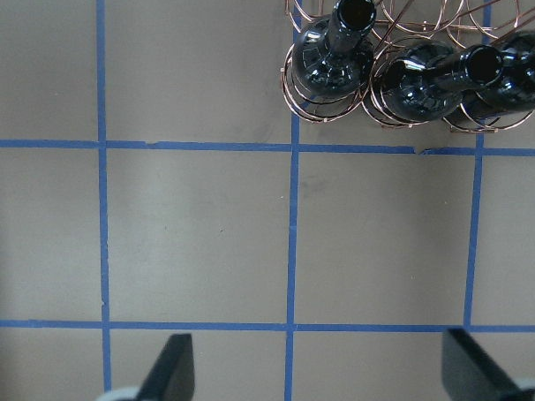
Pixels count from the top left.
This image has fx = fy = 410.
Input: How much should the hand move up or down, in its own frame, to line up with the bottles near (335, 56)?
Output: The gripper's vertical error to the bottles near (335, 56), expressed in its own frame, is 14.9 centimetres up.
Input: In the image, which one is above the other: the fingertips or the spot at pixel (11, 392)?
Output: The fingertips appear above the spot at pixel (11, 392) in the image.
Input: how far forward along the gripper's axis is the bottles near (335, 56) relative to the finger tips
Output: Depth-wise, along the approach, the bottles near (335, 56) lies in front of the fingers by 18.0 centimetres.
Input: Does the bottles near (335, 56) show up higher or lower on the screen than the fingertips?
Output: In the picture, the bottles near (335, 56) appears higher than the fingertips.
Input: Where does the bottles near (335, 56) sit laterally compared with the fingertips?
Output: Relative to the jaws, the side-to-side position of the bottles near (335, 56) is 2.8 centimetres to the right.
